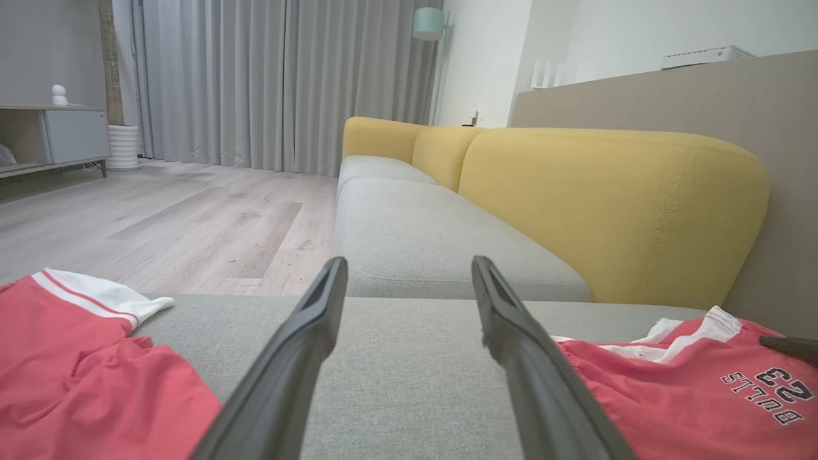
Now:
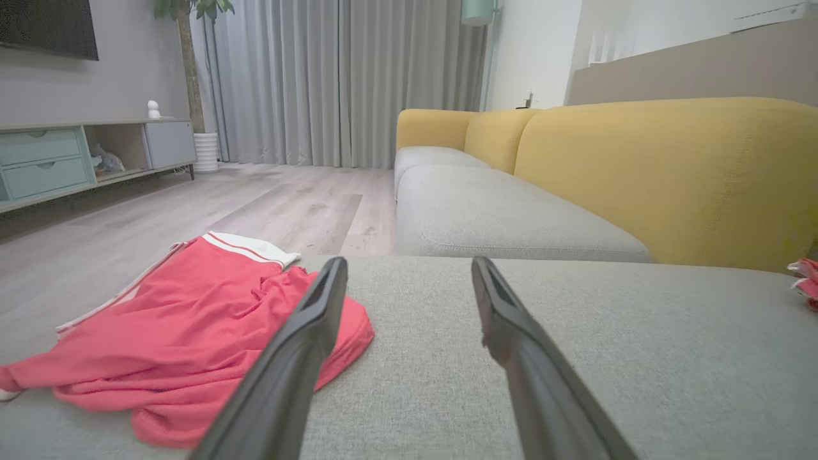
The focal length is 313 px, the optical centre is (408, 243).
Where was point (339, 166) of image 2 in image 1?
[280, 170]
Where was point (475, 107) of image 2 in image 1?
[425, 119]
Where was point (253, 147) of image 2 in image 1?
[182, 144]
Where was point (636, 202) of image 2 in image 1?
[574, 230]
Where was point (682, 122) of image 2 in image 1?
[619, 154]
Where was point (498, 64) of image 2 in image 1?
[447, 79]
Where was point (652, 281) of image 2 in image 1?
[594, 334]
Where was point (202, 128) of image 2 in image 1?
[120, 119]
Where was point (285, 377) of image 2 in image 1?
on the gripper
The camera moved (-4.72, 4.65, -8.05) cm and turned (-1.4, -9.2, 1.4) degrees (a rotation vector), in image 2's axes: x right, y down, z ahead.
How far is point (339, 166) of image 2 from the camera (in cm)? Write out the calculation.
Same point in image 1: (280, 170)
Lens distortion: small
With the camera's turn undone = (280, 170) rotated by (1.4, 9.2, -1.4) degrees = (333, 168)
Parallax in x = 333 - 339 = -6 px, too small to triangulate
Depth by eye ~ 376.7 cm
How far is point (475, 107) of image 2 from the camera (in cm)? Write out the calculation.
Same point in image 1: (425, 119)
Lens distortion: small
With the camera's turn undone = (425, 119) rotated by (1.4, 9.2, -1.4) degrees = (473, 106)
Parallax in x = 473 - 475 = -2 px, too small to triangulate
Depth by eye ~ 361.6 cm
